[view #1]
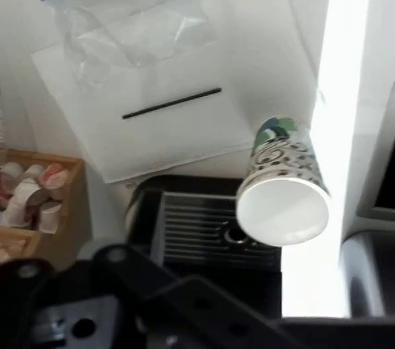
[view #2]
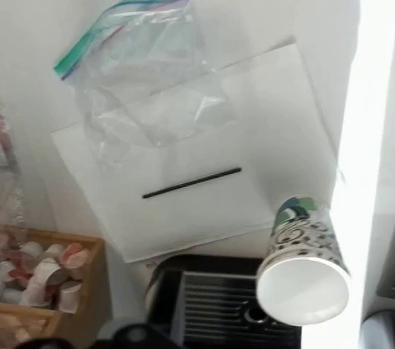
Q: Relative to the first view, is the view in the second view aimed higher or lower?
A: higher
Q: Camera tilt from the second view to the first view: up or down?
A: down
